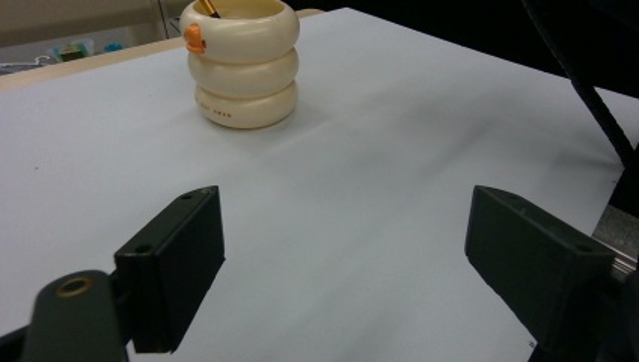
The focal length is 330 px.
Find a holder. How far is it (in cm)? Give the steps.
Location: (243, 64)
Edge pixels: (189, 64), (297, 64)
Size in the image = 297 - 189 = 108 px
Real size: about 9.5 cm
Depth = focal length * real size / size in the image = 330 * 9.5 / 108 = 29.0 cm
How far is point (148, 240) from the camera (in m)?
0.067
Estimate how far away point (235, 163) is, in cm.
27.8
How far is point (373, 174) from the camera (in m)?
0.280
